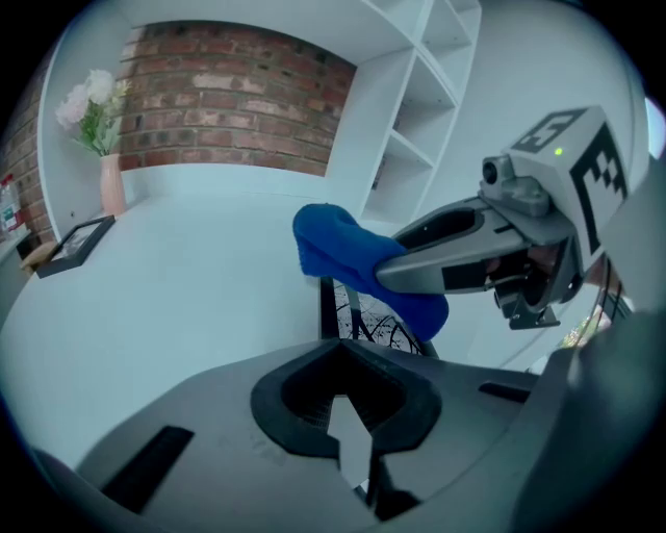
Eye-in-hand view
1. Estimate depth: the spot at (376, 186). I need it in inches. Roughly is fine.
26 in
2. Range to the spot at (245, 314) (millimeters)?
125 mm
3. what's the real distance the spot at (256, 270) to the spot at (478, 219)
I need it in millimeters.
217 mm
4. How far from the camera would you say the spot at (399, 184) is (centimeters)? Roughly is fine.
56 cm
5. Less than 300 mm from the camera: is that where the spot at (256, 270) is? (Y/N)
Y
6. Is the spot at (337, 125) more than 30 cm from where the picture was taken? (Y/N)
Y
